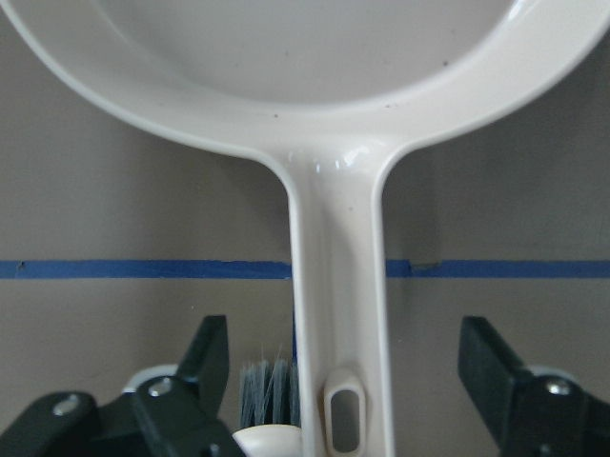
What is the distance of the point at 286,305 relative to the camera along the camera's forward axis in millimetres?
224

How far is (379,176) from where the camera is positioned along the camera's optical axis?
6.14 inches

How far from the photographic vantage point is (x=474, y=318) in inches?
5.50

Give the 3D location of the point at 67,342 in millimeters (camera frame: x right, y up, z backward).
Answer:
(-123, -59, -224)

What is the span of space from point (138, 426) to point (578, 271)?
0.220 metres

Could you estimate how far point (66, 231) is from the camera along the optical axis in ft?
0.701

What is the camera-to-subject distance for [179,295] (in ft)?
0.727

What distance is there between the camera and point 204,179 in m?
0.210

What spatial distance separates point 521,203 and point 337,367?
0.422ft

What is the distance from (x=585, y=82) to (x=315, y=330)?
0.565ft

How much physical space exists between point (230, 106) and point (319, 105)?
0.132 feet

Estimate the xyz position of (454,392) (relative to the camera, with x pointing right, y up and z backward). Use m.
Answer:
(0.078, -0.089, -0.237)

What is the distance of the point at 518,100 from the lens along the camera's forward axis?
190 mm

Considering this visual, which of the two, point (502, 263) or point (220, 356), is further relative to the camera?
point (502, 263)

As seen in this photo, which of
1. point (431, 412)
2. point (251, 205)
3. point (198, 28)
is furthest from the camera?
point (431, 412)

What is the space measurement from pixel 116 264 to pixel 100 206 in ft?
0.097

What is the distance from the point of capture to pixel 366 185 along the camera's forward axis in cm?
15.7

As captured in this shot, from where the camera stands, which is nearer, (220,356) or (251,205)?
(220,356)

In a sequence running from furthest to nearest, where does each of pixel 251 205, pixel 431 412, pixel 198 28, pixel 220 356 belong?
pixel 431 412 → pixel 251 205 → pixel 198 28 → pixel 220 356

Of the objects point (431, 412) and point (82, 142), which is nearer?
point (82, 142)

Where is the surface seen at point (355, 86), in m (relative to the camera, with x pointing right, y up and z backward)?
(0.021, 0.064, -0.199)

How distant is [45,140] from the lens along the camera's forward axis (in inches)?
8.04

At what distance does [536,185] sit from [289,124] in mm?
126
